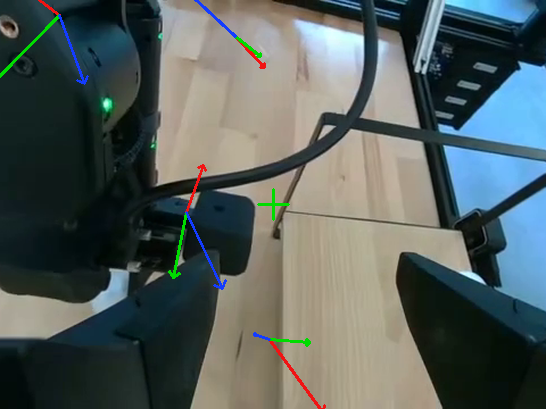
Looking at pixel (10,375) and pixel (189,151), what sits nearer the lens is pixel (10,375).
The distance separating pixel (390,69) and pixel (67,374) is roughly 0.641 m.
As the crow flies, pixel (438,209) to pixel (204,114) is 0.320 m.
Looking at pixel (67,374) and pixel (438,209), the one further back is pixel (438,209).
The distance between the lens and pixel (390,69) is 0.596 m.
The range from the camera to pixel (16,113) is 0.106 m.
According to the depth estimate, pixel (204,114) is 0.464 m from the camera.
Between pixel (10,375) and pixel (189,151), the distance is 0.410 m.
